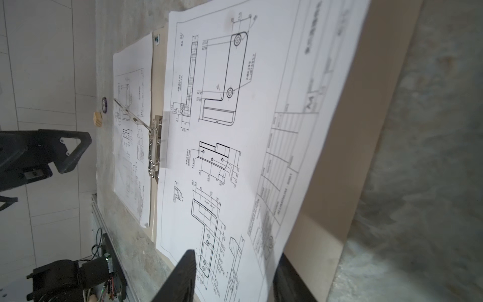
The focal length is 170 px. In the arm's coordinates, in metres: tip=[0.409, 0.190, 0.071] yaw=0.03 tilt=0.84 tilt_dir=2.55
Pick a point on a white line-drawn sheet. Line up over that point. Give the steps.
White line-drawn sheet: at (259, 62)
Spot straight below the gripper: (273, 230)
Error right in the image ≈ -0.009 m
Error up in the image ≈ 0.120 m
Image right, in the arm's axes = (cos(yaw), sin(yaw)) = (cos(0.03), sin(0.03)) = (1.000, 0.030)
Image up, in the arm's axes = (-sin(yaw), cos(yaw)) = (-0.030, 1.000)
Move = error right · image right + error up · image up = -0.009 · (1.000, 0.030) + 0.120 · (-0.030, 1.000) = (-0.013, 0.120) m
New position = tip + move = (0.409, 0.190) + (-0.013, 0.120) = (0.396, 0.310) m
Distance to move = √((-0.013)² + 0.120²) = 0.121 m
Lined up before moving (within 0.02 m)? 0.121 ≥ 0.02, so no
